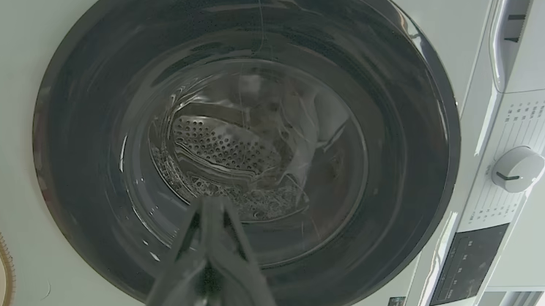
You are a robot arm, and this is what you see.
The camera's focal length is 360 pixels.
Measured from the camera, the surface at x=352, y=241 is 48 centimetres away.
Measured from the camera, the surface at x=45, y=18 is 34 centimetres away.
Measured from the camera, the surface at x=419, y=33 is 39 centimetres away.
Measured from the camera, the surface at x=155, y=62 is 37 centimetres away.
